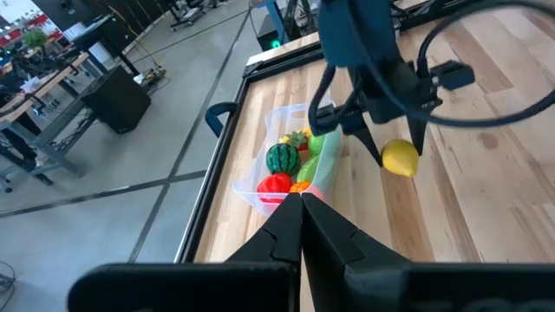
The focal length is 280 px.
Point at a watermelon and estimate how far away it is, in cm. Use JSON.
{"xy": [282, 155], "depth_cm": 45.2}
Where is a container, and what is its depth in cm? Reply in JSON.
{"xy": [286, 118], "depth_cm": 62.6}
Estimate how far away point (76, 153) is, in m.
3.130
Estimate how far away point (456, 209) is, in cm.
34.3
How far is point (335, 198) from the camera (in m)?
0.432
